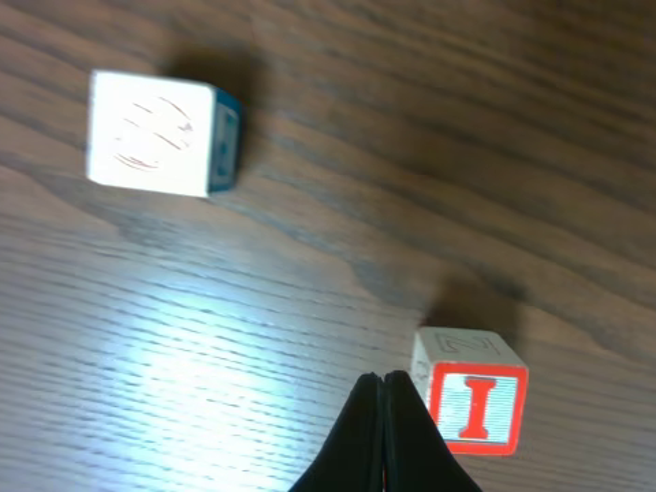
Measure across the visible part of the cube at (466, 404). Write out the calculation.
True span ≈ 4.0 cm
Endpoints: (462, 453), (473, 329)
Span in the image = √((473 - 462)² + (453 - 329)²) = 124 px
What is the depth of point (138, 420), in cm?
15.9
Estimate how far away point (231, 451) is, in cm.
16.3
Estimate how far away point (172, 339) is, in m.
0.155
